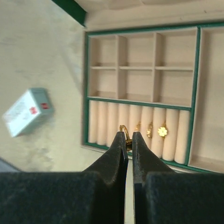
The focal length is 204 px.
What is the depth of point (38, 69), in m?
0.412
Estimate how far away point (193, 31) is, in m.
0.211
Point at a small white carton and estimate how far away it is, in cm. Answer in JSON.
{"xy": [28, 111], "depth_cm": 38.7}
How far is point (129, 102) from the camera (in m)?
0.254
